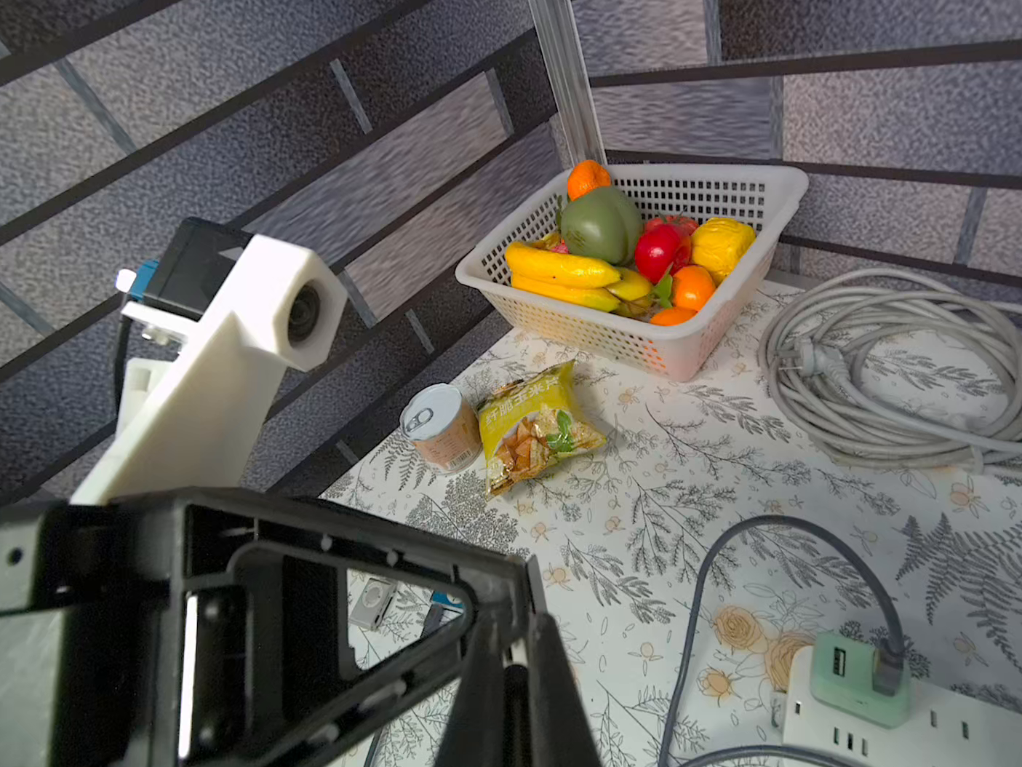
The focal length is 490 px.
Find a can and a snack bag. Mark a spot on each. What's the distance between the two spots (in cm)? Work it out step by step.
Can: at (441, 426), depth: about 51.1 cm
Snack bag: at (534, 430), depth: about 48.6 cm
Offset in the image plane: about 9.5 cm
Depth offset = 51.1 - 48.6 = 2.5 cm
Distance = sqrt(offset in the image plane^2 + depth offset^2) = sqrt(9.5^2 + 2.5^2) = 9.8 cm
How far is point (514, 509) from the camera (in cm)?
48.4
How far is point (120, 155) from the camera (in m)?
0.43
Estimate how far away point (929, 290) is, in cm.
44.3
